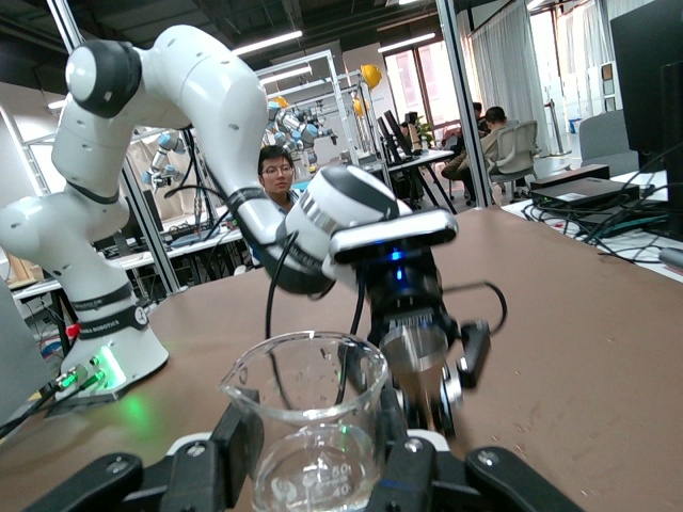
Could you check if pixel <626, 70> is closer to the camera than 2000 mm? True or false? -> True.
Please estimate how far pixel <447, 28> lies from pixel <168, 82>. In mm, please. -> 1055 mm.
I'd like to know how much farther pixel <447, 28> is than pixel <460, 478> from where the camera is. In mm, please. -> 1179 mm.
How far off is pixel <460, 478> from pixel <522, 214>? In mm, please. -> 1258 mm.
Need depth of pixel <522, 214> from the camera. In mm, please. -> 1243 mm.
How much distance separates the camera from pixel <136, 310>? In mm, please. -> 836 mm.
